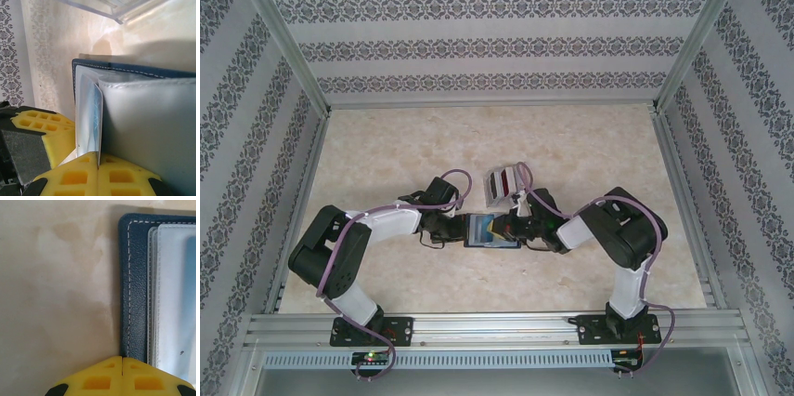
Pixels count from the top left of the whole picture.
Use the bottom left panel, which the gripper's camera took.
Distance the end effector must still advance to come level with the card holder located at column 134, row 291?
Approximately 0.7 cm.
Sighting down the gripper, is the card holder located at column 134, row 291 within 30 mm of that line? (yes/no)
No.
